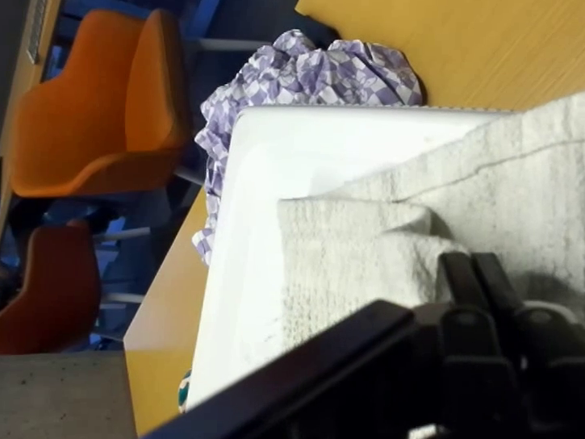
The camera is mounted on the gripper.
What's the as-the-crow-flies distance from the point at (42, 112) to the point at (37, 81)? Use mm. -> 237 mm
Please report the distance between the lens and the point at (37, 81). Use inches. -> 95.4 in
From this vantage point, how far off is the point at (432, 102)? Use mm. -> 460 mm
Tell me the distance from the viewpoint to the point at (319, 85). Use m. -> 0.474 m
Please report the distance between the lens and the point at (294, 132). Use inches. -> 12.8 in
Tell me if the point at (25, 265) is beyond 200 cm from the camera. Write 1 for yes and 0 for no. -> 1
